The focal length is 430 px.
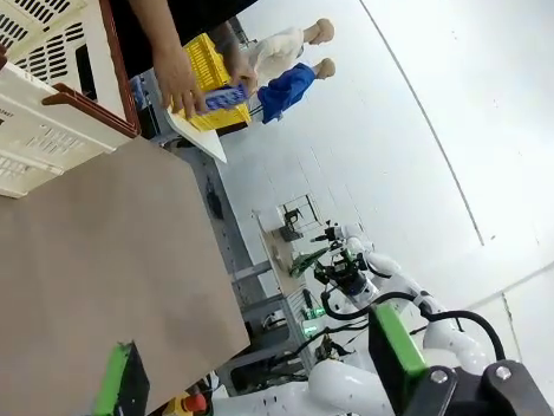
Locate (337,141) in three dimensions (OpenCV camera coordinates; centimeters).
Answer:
(56.7, -61.6, 393.6)

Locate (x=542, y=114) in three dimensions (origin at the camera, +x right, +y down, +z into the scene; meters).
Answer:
(2.544, -0.852, 3.467)

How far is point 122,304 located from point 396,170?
11.239 ft

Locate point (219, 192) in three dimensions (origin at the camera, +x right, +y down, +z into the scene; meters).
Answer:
(-0.551, -0.152, 4.059)

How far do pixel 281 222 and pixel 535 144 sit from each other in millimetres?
2688

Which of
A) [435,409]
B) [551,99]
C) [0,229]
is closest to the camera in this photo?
[435,409]

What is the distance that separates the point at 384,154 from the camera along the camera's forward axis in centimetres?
383.5

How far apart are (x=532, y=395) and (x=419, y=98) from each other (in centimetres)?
402.7

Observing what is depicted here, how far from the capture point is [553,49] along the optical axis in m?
3.418

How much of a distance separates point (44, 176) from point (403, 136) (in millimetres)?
3674

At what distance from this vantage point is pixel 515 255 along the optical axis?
11.474 ft

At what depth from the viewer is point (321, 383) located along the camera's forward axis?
921 millimetres

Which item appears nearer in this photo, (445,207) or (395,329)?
(395,329)

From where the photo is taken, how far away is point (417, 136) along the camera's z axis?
376.8cm

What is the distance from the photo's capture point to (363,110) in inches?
153.19

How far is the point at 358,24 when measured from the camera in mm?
3921

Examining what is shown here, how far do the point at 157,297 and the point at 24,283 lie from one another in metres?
0.392

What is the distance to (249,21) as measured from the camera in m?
4.181

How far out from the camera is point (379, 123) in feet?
12.639

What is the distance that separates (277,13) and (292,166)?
1.614 m

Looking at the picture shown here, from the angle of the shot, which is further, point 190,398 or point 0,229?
point 190,398

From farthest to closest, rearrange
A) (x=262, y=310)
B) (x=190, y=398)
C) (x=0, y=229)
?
(x=262, y=310) > (x=190, y=398) > (x=0, y=229)

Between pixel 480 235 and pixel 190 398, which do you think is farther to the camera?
pixel 480 235
